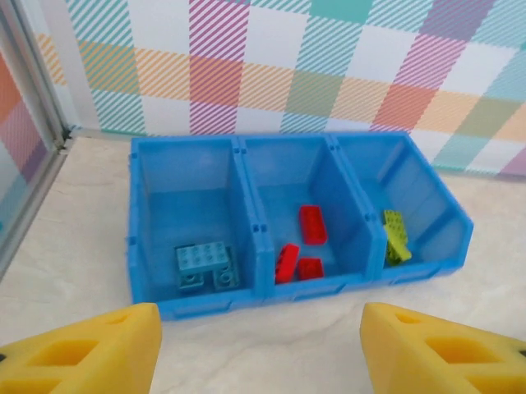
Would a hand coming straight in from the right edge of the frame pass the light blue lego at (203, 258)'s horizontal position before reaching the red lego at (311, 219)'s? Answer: no
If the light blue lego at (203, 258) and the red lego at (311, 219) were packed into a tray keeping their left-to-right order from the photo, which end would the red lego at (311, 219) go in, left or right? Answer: right
